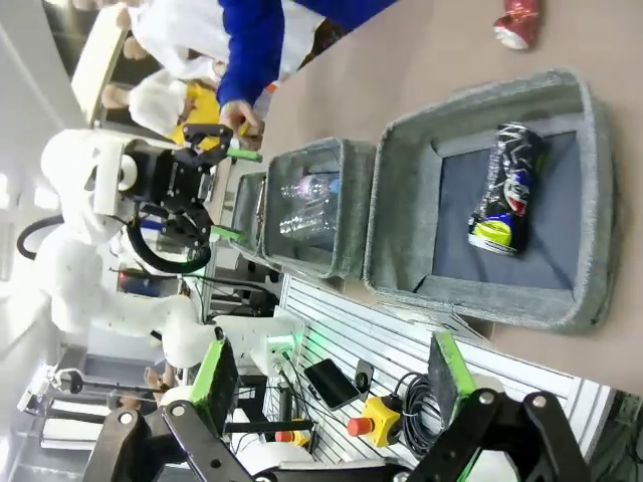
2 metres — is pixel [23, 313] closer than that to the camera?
No.
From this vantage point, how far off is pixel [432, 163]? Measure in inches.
Pixel [432, 163] sits about 18.6 inches away.
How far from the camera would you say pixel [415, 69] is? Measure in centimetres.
I'd estimate 54.5 centimetres.
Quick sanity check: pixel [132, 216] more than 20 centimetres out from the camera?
Yes.
